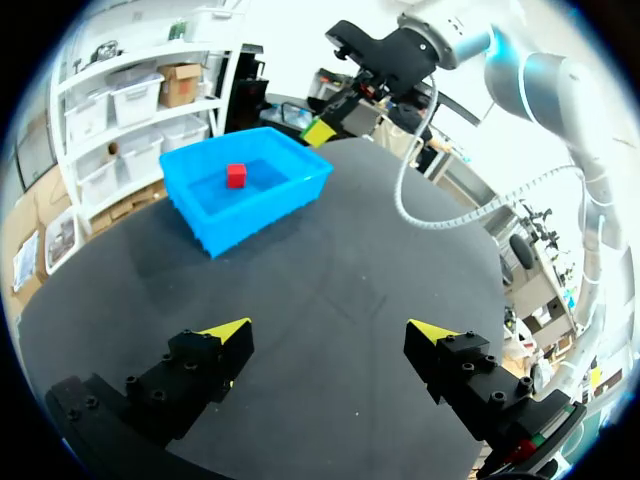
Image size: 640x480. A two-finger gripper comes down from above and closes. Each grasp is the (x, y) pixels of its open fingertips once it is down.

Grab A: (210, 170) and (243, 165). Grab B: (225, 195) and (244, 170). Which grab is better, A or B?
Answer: B

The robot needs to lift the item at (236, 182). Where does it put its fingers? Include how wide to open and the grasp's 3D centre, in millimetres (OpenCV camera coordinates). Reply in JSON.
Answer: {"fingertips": [[220, 181], [249, 181]], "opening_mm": 52, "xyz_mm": [-157, -106, 318]}

